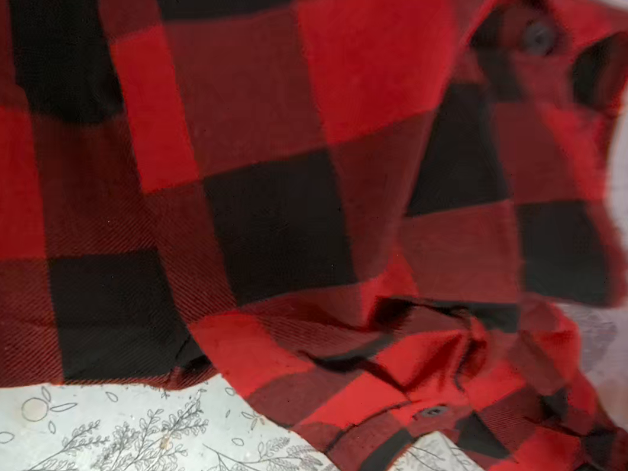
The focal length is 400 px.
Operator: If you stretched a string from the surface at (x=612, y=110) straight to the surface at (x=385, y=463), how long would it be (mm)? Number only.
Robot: 225
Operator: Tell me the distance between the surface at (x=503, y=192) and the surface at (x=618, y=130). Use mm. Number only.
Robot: 197
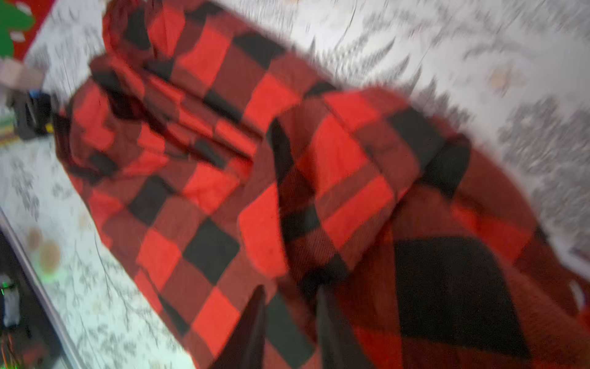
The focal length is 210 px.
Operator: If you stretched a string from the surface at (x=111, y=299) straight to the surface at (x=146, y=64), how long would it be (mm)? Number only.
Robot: 231
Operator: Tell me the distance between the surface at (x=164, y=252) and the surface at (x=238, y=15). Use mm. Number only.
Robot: 220
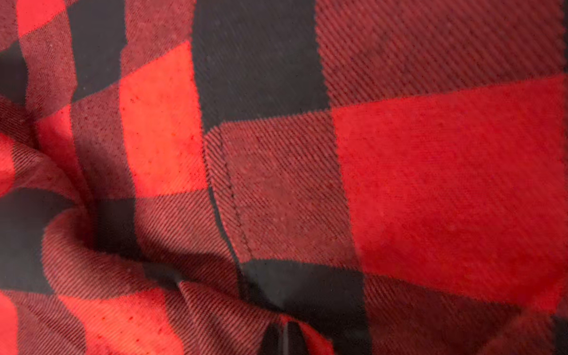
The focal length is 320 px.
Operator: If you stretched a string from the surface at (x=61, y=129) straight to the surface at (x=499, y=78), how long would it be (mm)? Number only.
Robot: 146
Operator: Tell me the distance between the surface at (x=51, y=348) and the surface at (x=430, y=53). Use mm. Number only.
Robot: 148
